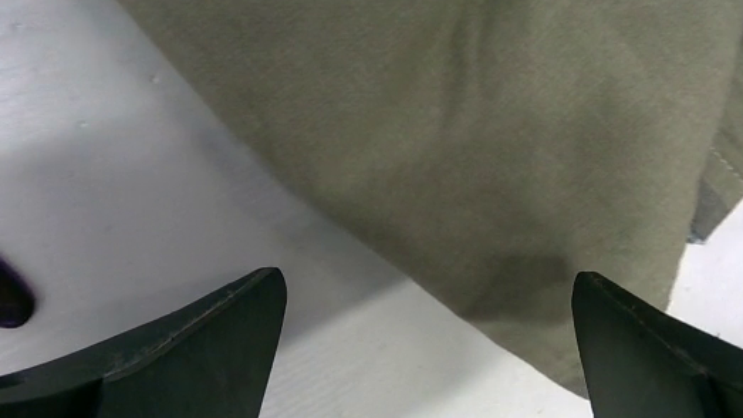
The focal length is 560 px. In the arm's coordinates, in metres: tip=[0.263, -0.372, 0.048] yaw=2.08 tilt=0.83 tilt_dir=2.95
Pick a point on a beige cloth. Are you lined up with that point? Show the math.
Beige cloth: pixel (497, 81)
Where the gripper would land if lowered straight down: (423, 278)
Gap right in the picture ≈ 0.010 m
Gap up in the picture ≈ 0.053 m
Picture right, in the arm's axes = (cos(yaw), sin(yaw)) = (cos(2.08), sin(2.08)) = (-0.487, 0.873)
Picture up, in the arm's axes = (-sin(yaw), cos(yaw)) = (-0.873, -0.487)
Move = gap right · picture right + gap up · picture up = 0.010 · (-0.487, 0.873) + 0.053 · (-0.873, -0.487) = (-0.051, -0.017) m
Target = tip + move = (0.263, -0.372) + (-0.051, -0.017) = (0.212, -0.389) m
Distance to move = √((-0.051)² + (-0.017)²) = 0.054 m
Lined up (within 0.02 m)? 0.054 ≥ 0.02, so no
